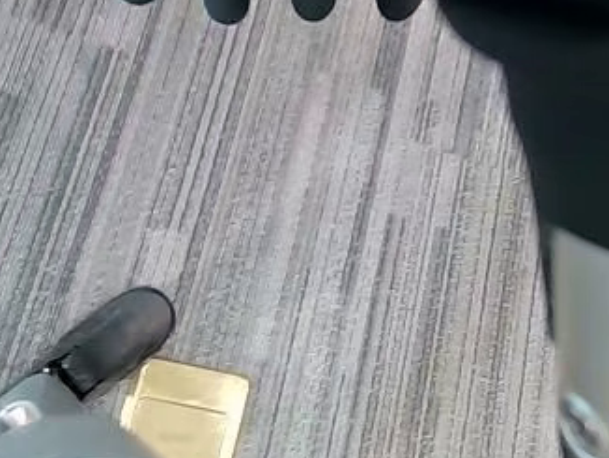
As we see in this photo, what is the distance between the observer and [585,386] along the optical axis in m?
0.09

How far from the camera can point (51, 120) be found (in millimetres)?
580

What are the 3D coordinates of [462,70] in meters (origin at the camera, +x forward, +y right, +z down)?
(0.700, 0.190, -0.192)

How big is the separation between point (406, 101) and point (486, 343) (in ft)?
0.95

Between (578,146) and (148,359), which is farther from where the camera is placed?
(148,359)

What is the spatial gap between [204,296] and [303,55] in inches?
11.38

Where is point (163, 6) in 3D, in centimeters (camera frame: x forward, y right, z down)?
(61.7, -15.4, -24.3)

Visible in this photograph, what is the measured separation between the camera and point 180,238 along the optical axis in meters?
0.60

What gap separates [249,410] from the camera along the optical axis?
60.2 centimetres

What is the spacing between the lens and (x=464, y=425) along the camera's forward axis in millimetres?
661

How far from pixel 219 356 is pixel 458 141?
365mm

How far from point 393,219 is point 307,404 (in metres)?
0.22

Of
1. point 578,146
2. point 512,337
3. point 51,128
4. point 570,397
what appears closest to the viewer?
point 578,146

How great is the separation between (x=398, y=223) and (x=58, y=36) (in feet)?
1.36

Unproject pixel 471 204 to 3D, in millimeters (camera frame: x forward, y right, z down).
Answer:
(686, 194, -29)

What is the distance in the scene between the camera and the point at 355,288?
64.1 centimetres

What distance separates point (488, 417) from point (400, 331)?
0.14 m

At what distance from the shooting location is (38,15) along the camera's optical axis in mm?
584

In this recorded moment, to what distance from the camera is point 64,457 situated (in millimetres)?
258

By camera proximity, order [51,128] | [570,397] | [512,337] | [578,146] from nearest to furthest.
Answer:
[578,146]
[570,397]
[51,128]
[512,337]

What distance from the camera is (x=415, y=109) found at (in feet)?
2.23

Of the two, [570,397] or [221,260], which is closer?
[570,397]

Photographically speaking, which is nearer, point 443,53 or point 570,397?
point 570,397
